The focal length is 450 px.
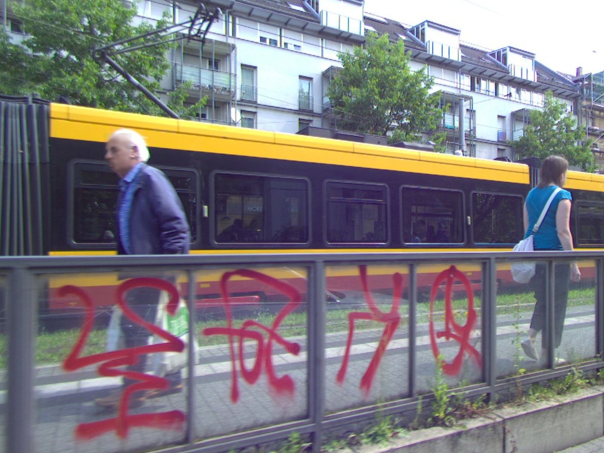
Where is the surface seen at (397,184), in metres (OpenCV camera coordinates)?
(2.05, -0.86, 9.42)

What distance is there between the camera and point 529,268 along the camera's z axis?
3481 millimetres

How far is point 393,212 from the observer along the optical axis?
932 centimetres

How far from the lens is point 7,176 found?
270 inches

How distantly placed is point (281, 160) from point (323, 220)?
1346 millimetres

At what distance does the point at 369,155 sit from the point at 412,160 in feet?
3.58

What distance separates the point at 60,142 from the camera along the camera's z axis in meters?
7.13

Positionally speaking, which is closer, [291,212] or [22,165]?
[22,165]

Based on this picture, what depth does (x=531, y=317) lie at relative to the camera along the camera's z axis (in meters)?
3.40

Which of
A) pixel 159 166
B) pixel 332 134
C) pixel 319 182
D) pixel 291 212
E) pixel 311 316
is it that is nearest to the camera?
pixel 159 166

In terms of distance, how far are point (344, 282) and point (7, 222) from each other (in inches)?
216

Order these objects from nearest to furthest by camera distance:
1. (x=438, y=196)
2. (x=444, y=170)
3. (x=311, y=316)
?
(x=311, y=316)
(x=444, y=170)
(x=438, y=196)

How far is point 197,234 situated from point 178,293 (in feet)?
1.19

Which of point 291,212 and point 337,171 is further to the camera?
point 291,212

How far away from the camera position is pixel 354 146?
9051 mm

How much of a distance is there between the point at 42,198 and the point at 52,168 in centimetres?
46

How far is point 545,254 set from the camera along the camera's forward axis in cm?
290

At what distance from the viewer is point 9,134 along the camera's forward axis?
22.7ft

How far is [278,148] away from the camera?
838 cm

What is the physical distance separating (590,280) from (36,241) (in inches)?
281

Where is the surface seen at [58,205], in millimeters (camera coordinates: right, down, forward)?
(-3584, -298, 7169)

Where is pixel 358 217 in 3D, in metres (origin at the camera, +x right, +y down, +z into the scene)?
(1.44, -0.22, 11.05)

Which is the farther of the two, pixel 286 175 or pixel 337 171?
pixel 337 171
